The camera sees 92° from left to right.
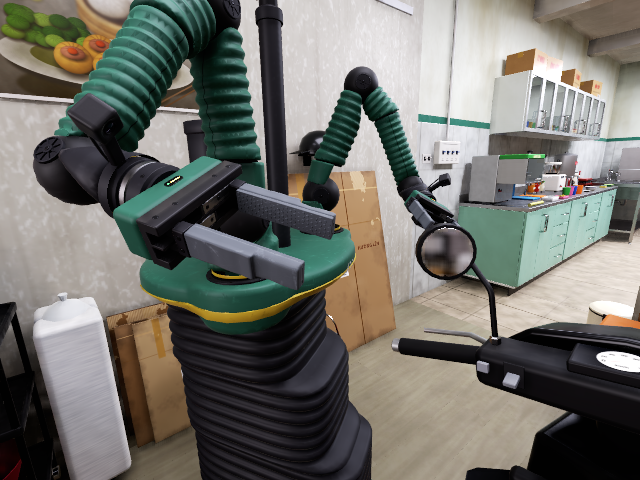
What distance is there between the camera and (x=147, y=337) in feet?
4.919

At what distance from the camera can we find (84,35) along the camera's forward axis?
1.231 m

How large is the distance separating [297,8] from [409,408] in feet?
7.535

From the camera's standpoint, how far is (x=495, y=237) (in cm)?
295.6

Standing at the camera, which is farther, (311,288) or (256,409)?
(256,409)

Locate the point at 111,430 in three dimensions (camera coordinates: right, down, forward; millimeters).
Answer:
(-845, 772, 1255)

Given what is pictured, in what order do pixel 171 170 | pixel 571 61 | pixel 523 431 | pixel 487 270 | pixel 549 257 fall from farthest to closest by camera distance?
pixel 571 61, pixel 549 257, pixel 487 270, pixel 523 431, pixel 171 170

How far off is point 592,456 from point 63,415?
1542mm

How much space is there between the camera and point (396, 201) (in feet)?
8.501

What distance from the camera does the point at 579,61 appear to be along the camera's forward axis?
4.561 meters

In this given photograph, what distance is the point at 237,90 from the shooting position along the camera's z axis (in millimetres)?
471

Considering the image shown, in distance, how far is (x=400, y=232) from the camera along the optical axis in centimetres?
269.6

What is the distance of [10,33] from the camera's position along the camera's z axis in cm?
111.1

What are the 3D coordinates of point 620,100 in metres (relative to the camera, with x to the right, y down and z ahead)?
(5.785, -2.686, 5.962)

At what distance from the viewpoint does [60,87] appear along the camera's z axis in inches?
47.85

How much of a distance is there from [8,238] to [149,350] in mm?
727

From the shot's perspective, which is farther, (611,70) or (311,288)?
(611,70)

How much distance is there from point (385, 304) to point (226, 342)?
185.0 centimetres

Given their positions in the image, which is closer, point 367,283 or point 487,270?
point 367,283

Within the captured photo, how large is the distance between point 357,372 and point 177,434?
1.028 m

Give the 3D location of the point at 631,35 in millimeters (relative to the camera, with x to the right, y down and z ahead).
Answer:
(4332, -2844, 4307)

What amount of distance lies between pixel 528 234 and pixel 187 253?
3.251m

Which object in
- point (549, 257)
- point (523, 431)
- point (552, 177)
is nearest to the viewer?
point (523, 431)
